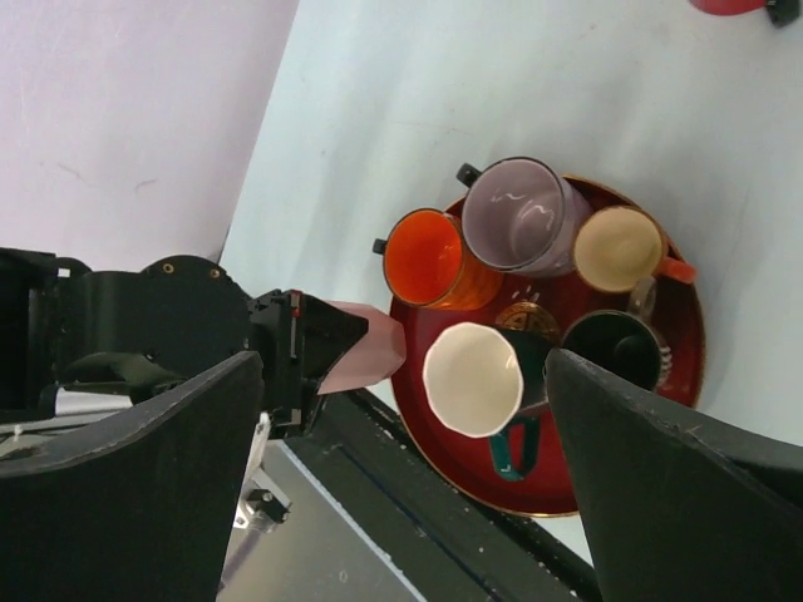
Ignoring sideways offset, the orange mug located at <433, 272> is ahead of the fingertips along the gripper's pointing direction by 25 cm.
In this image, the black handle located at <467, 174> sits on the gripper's right.
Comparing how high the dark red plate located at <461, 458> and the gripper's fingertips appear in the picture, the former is lower.
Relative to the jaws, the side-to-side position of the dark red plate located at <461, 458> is 5 cm right.
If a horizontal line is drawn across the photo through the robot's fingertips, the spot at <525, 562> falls below it.
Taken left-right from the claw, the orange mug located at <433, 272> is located 3 cm right.
